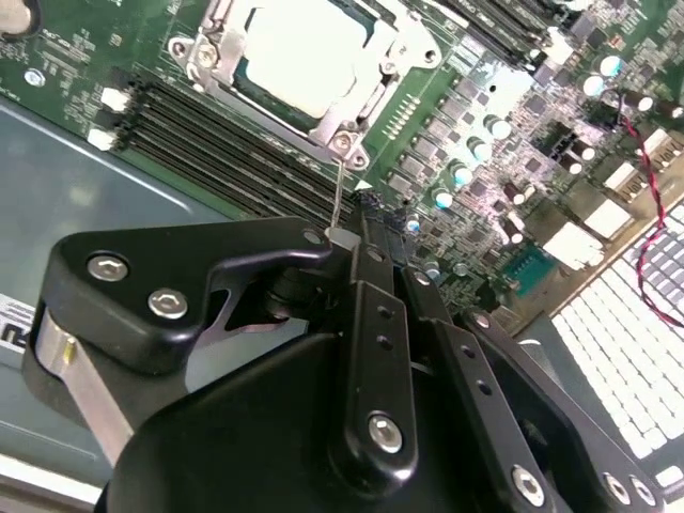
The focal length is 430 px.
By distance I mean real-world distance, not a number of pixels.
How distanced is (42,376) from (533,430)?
4.00 inches

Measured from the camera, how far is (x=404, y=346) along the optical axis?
84 millimetres

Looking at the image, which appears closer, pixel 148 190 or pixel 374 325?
pixel 374 325

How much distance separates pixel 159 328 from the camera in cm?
6.7

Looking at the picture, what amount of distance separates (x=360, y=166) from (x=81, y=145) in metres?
0.135

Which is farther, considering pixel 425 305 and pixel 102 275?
pixel 425 305

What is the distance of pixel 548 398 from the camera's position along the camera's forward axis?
0.311ft

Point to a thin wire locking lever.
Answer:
[339, 192]

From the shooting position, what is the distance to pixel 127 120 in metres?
0.188

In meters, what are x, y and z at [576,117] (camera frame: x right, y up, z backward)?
(0.109, 0.063, -0.194)

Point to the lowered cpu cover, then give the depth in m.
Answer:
[212, 45], 0.177 m

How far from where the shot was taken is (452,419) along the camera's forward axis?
78mm

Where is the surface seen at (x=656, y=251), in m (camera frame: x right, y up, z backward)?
(0.131, 0.001, -0.174)

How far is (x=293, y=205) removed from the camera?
21.8cm

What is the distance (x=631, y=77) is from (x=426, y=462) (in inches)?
7.78

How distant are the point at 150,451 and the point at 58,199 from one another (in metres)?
0.154

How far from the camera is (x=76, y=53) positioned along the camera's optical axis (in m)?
0.186

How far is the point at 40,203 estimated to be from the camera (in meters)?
0.162

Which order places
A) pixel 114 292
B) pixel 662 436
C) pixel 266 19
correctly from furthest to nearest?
pixel 266 19, pixel 662 436, pixel 114 292
